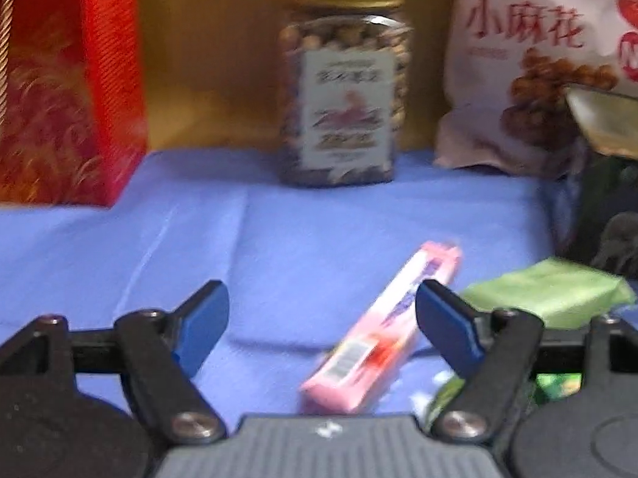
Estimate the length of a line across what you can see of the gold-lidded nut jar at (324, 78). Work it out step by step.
Physical size ≈ 8.8 cm
Endpoints: (280, 77), (405, 81)
Apparent size = sqrt((405 - 280)^2 + (81 - 77)^2) = 125 px
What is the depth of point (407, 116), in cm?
40.4
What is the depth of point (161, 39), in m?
0.362
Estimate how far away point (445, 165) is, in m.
0.377
